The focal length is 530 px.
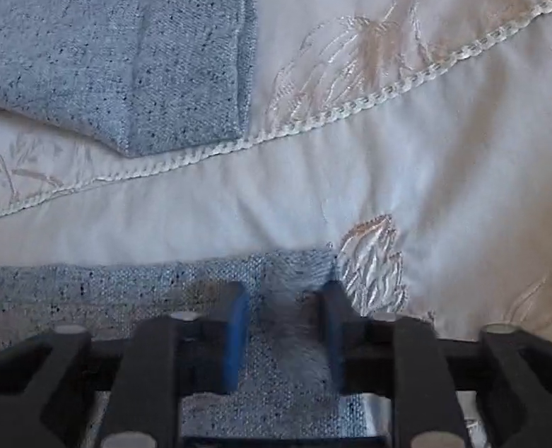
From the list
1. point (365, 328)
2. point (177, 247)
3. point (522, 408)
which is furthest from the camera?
point (177, 247)

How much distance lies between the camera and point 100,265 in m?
0.172

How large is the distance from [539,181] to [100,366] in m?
0.120

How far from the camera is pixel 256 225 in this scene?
0.526 ft

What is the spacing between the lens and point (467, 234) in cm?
14.2

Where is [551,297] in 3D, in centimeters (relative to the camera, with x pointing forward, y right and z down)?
(12.8, 7.4, 2.2)

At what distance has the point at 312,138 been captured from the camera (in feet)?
0.547

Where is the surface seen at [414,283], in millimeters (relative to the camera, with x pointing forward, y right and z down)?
(146, 39, 17)

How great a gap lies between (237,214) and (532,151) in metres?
0.091

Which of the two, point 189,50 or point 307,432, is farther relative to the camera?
point 189,50

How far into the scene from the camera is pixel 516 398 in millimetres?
68

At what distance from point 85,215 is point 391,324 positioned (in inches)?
5.04

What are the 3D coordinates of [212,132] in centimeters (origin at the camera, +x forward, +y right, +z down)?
(18.1, -2.2, -3.2)

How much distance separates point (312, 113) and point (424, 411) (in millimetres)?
121

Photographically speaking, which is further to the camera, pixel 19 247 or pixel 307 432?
pixel 19 247

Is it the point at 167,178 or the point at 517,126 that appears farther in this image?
the point at 167,178

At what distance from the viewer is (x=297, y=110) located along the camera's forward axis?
17.3 cm

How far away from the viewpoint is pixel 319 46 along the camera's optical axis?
0.581 feet

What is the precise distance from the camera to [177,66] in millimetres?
196

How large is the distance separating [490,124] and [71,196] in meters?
0.150

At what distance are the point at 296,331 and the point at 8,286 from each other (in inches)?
3.98

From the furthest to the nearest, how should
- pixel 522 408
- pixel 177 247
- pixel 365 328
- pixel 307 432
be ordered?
pixel 177 247
pixel 307 432
pixel 365 328
pixel 522 408

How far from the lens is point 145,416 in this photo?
0.065 m
